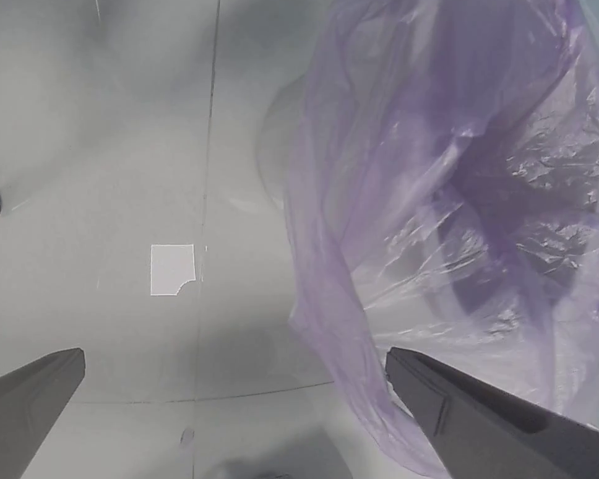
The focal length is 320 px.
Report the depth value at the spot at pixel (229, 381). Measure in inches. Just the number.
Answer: 14.6
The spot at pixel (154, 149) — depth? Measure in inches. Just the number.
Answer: 10.9
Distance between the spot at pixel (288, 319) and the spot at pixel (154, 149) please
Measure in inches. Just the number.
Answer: 9.6
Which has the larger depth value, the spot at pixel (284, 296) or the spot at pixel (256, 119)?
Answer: spot at pixel (284, 296)
